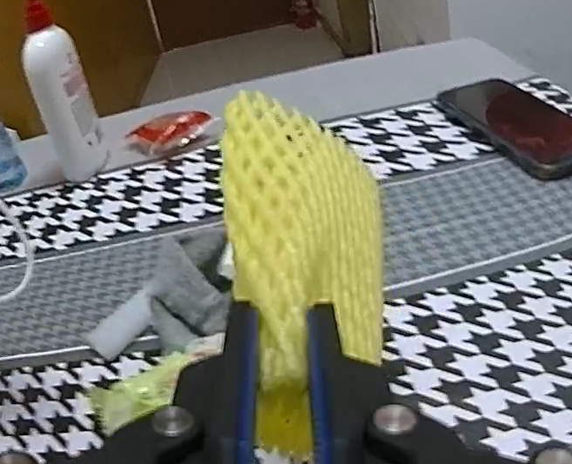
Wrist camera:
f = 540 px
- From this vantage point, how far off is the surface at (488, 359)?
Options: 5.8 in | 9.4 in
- 9.4 in
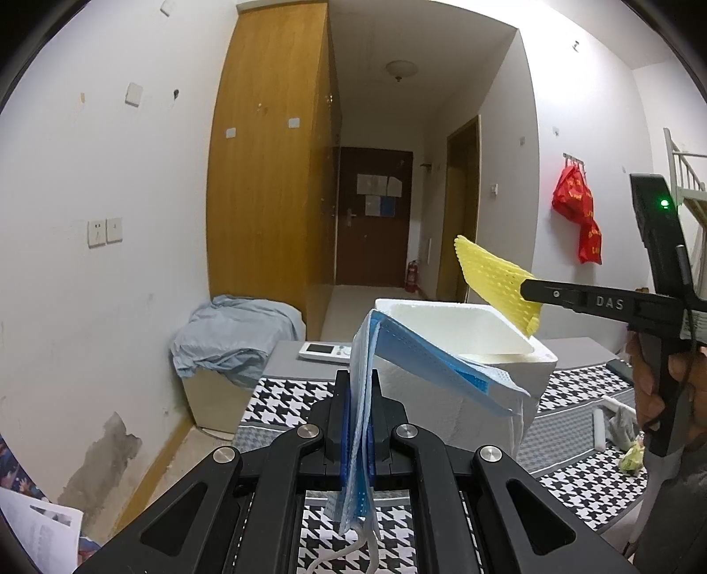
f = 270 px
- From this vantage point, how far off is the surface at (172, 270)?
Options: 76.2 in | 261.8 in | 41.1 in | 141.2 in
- 41.1 in
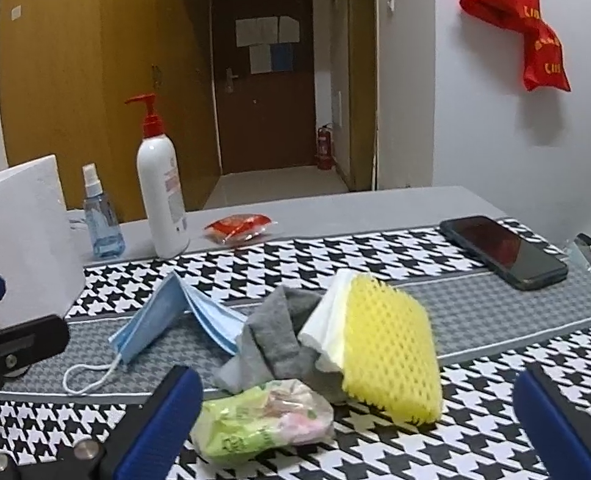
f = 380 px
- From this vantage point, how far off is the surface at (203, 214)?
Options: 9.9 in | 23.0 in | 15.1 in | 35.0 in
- 23.0 in
